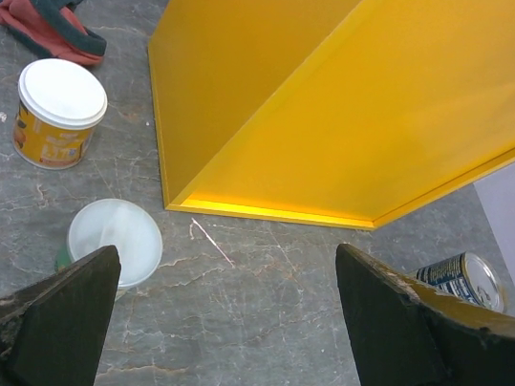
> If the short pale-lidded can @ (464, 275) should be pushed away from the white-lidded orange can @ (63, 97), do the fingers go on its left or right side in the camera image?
left
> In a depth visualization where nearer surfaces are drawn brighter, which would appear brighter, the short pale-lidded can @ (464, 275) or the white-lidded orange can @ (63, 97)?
the white-lidded orange can
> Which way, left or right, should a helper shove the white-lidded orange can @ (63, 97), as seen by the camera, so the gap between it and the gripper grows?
left
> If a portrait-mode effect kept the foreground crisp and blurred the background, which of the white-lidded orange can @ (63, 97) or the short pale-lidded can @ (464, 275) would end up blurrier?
the short pale-lidded can
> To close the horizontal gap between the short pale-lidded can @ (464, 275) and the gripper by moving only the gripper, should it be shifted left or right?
right
